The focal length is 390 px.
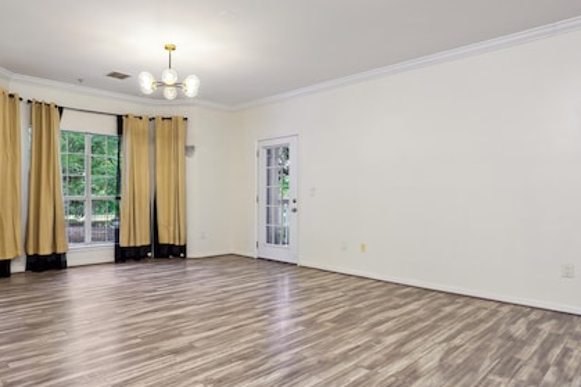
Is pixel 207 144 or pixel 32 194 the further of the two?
pixel 207 144

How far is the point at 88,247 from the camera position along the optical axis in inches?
239

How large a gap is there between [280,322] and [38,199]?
4.12m

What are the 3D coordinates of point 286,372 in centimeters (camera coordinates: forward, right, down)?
(259, -4, 119)

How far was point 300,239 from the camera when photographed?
658 centimetres

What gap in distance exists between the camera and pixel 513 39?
14.9ft

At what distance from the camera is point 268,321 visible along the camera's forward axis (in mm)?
3609

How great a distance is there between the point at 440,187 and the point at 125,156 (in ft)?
15.9

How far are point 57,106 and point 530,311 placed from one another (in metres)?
6.61

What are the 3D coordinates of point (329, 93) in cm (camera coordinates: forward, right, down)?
(626, 56, -154)

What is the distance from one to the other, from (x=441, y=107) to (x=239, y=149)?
3827 millimetres

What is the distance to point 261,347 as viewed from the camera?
9.75 ft

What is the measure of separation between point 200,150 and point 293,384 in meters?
5.40

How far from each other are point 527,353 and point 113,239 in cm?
584

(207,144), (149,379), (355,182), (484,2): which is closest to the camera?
(149,379)

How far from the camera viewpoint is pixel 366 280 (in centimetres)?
550

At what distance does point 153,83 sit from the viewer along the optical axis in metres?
4.27

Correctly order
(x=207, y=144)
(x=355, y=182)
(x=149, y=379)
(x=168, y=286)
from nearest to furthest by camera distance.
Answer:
(x=149, y=379) < (x=168, y=286) < (x=355, y=182) < (x=207, y=144)

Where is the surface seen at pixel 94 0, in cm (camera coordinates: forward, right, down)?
(334, -173, -170)

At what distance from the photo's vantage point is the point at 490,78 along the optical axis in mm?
4742

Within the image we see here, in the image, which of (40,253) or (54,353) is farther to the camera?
(40,253)

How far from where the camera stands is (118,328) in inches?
128

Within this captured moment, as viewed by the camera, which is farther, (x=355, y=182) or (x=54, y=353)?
(x=355, y=182)
